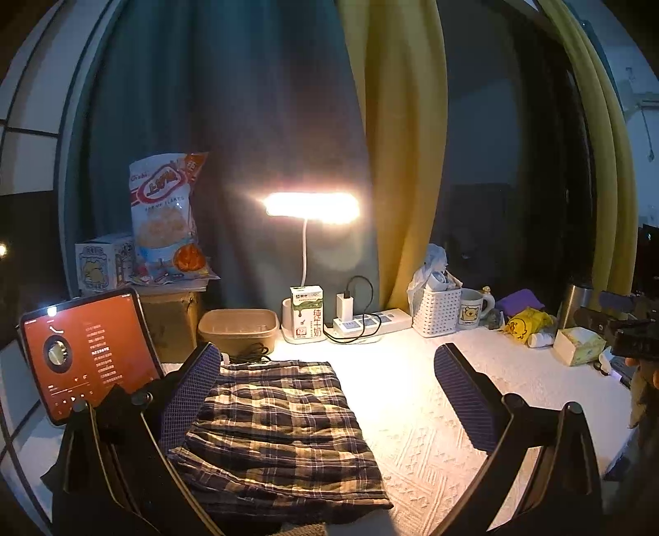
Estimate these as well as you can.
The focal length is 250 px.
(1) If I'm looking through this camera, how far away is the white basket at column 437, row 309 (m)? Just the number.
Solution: 0.523
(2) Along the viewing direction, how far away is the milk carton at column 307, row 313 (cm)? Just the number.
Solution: 51.7
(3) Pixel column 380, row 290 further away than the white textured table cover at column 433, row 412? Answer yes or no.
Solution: yes
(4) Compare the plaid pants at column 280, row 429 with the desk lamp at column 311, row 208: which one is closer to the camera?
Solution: plaid pants
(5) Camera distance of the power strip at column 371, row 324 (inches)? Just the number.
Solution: 22.2
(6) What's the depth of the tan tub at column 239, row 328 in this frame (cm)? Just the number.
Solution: 46.6
